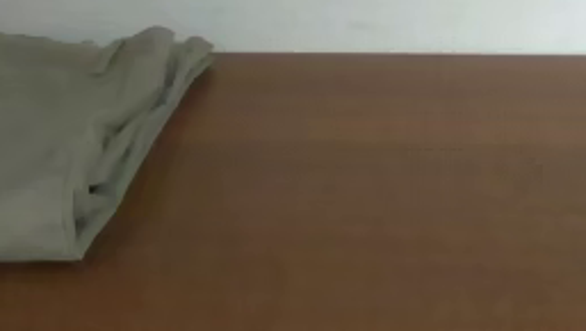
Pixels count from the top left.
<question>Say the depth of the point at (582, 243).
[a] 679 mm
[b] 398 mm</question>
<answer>[b]</answer>
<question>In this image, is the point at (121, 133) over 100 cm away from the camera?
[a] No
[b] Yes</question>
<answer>[a]</answer>
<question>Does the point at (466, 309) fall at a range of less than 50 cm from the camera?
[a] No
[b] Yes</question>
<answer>[b]</answer>
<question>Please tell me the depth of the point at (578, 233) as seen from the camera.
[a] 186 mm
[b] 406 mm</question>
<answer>[b]</answer>
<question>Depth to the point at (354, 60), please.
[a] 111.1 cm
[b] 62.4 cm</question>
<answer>[b]</answer>
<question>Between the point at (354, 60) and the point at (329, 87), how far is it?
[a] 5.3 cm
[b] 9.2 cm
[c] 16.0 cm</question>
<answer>[a]</answer>
